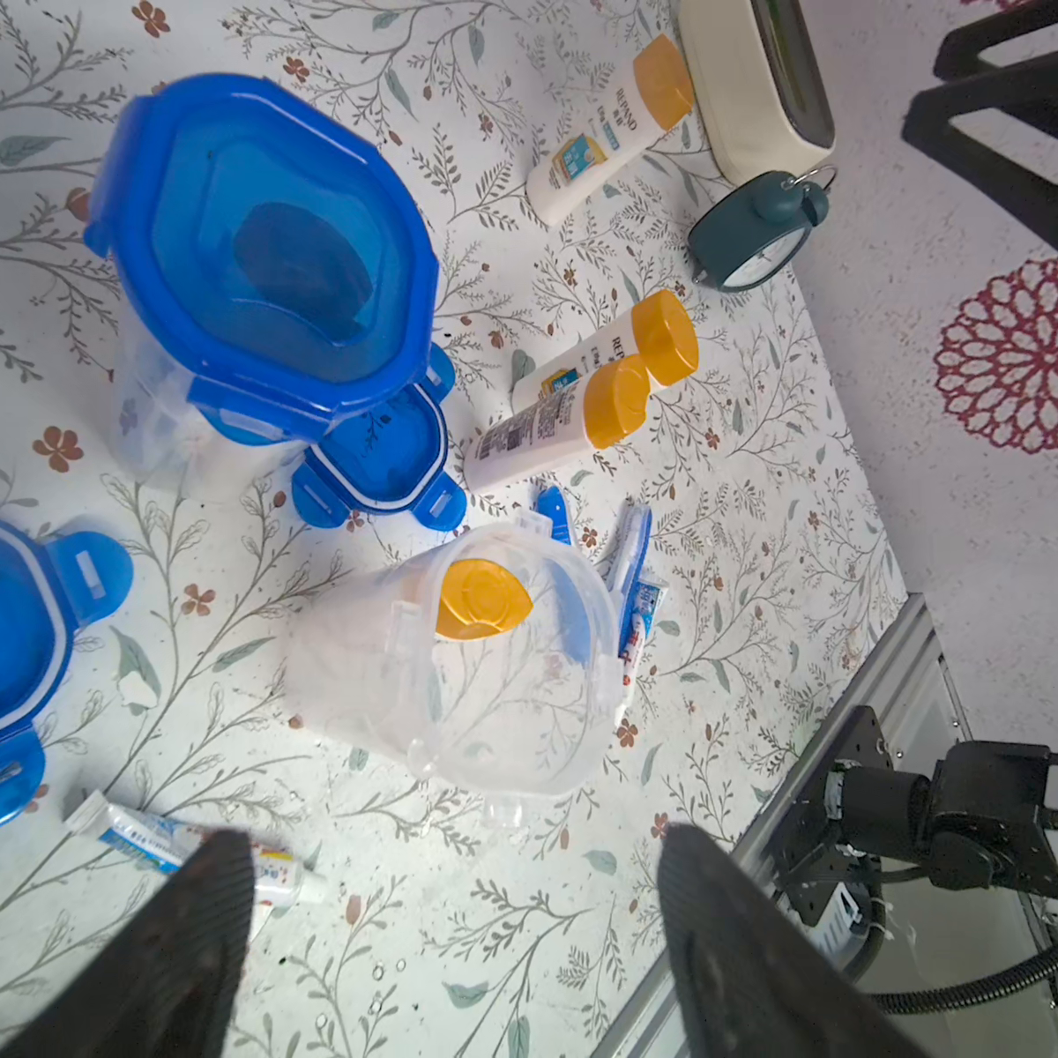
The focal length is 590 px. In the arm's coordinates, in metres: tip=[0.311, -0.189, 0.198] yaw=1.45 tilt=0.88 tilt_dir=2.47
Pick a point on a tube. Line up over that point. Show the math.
Tube: pixel (134, 834)
Going straight down, the gripper lands at: (228, 749)
Error right in the picture ≈ -0.033 m
Error up in the picture ≈ -0.024 m
Picture right, in the arm's axes = (cos(yaw), sin(yaw)) = (cos(1.45), sin(1.45)) = (0.121, 0.993)
Picture up, in the arm's axes = (-sin(yaw), cos(yaw)) = (-0.993, 0.121)
Move = error right × picture right + error up × picture up = -0.033 × (0.121, 0.993) + (-0.024) × (-0.993, 0.121) = (0.020, -0.036) m
Goal = tip + move = (0.311, -0.189) + (0.020, -0.036) = (0.331, -0.225) m
Length of the move = √(0.020² + (-0.036)²) = 0.041 m
Lined up to begin with (within 0.02 m)? 0.041 ≥ 0.02, so no
